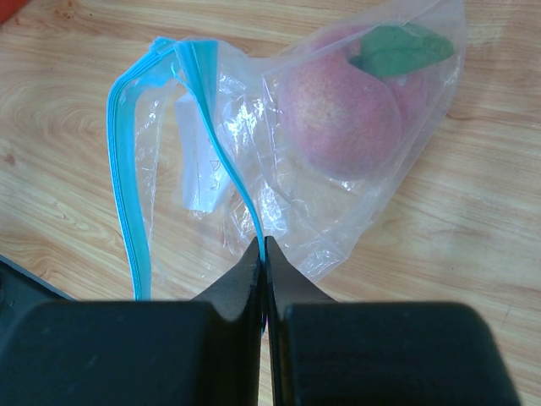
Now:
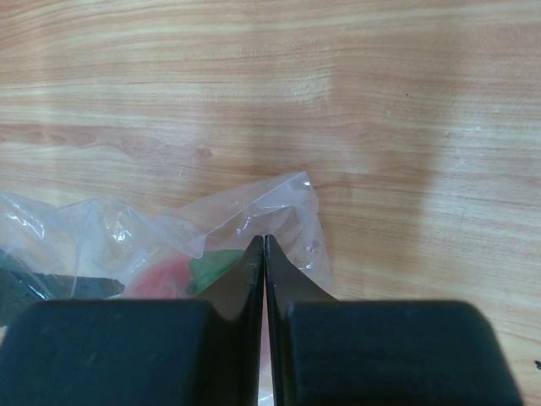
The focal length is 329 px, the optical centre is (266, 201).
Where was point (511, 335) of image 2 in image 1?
out of view
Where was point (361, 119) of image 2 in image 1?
[522, 66]
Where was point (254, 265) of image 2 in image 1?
on the gripper
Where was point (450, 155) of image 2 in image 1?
out of view
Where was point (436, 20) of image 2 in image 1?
out of view
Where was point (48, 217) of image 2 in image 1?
[176, 117]
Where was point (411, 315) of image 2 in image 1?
on the gripper
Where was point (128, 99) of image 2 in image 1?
[297, 20]
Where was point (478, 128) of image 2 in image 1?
out of view
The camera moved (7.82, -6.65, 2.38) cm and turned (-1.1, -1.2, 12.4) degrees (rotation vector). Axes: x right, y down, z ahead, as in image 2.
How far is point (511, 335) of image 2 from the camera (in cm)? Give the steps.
Match in image 1: out of view, so can't triangulate
Estimated depth ≈ 13.8 cm
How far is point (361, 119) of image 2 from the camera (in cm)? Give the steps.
Match in image 1: (522, 66)
Lens distortion: small
Without the rotation = (522, 66) rotated by (1.1, 1.2, -12.4) degrees = (499, 2)
Disparity in x = 499 - 361 = 138 px
Pixels from centre = 499 - 266 = 233 px
Depth = (focal length · move right - pixels from centre · move ahead) / disparity = (329 · 7.82 - 233 · 2.38) / 138 = (2572.78 - 554.54) / 138 = 2018.24 / 138 = 14.6 cm
